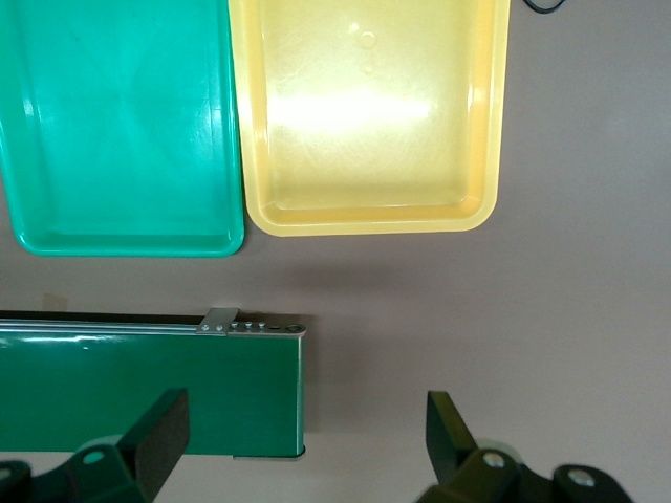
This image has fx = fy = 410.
Operator: What side-to-side motion aligns the claw with the yellow tray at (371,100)?
[1] 1.9in to the left [2] 1.9in to the right
Robot: 2
Operator: Looking down the gripper's axis, how far ahead of the tips is the yellow tray?
[1] 11.3in [2] 7.0in
Robot: 1
Operator: wrist view, how much up or down to line the jaws with the yellow tray?
[1] 7.5in up [2] 7.5in down
Robot: 1
